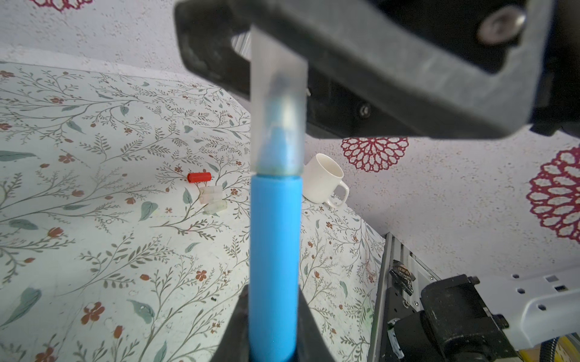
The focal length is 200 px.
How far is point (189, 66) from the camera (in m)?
0.061
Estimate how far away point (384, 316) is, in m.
0.361
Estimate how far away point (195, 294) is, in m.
0.244
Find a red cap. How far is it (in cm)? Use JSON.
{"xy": [196, 177], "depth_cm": 35.5}
